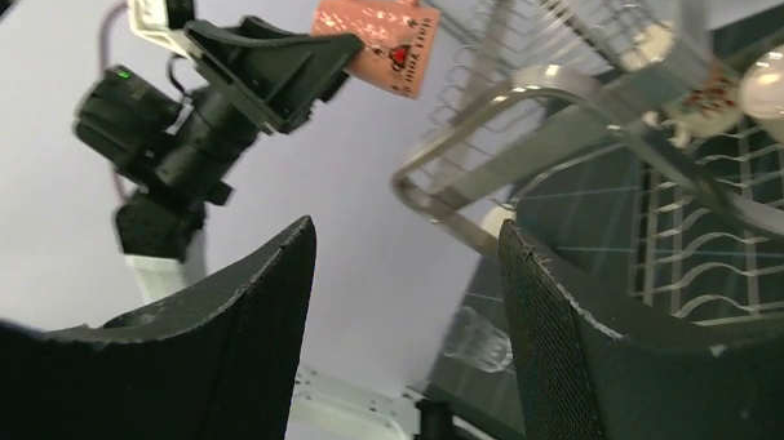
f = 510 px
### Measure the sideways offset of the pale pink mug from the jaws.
0.013 m to the left

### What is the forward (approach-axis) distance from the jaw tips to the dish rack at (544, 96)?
about 0.139 m

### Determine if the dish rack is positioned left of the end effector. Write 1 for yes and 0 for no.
0

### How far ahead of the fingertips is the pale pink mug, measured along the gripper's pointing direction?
about 0.219 m

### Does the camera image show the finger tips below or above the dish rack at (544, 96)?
below

